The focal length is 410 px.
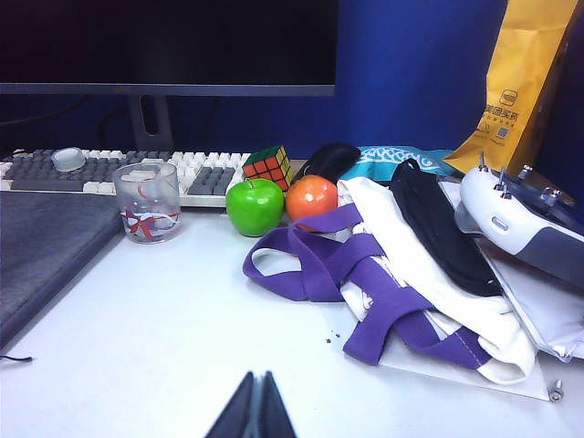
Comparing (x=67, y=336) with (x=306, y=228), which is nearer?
(x=67, y=336)

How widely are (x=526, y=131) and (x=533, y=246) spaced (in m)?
0.275

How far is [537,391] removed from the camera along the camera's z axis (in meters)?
0.331

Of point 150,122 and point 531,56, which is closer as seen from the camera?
point 531,56

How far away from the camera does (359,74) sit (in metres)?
0.705

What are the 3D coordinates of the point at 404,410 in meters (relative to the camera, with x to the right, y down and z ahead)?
(0.082, 0.146, 0.317)

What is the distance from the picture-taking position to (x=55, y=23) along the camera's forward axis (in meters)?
0.565

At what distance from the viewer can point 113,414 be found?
0.313 m

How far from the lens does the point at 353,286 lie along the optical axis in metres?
0.417

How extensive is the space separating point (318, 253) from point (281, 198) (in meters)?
0.118

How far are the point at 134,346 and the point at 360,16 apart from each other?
22.83 inches

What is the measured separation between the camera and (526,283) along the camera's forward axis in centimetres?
38.1

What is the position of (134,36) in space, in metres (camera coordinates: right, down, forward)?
(-0.223, -0.247, 0.572)

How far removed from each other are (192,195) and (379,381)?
38.0cm

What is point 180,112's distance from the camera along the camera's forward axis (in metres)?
0.731

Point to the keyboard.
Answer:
(109,172)

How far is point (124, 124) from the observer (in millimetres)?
761

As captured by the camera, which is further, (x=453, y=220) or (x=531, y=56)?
(x=531, y=56)
